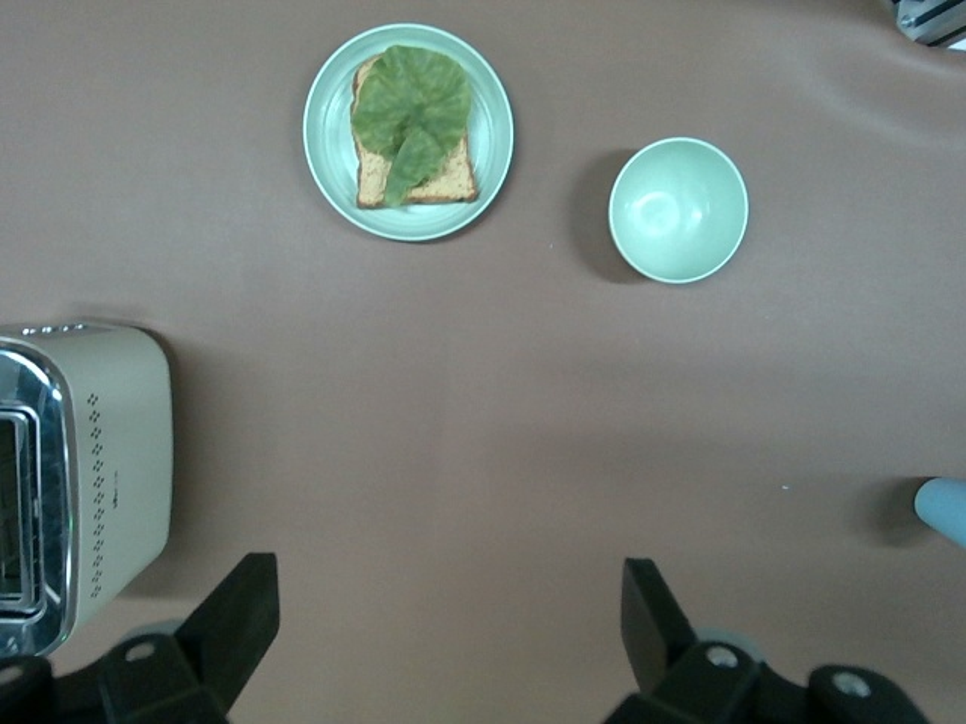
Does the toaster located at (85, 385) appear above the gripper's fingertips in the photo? yes
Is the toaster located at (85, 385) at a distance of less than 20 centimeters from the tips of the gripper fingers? no
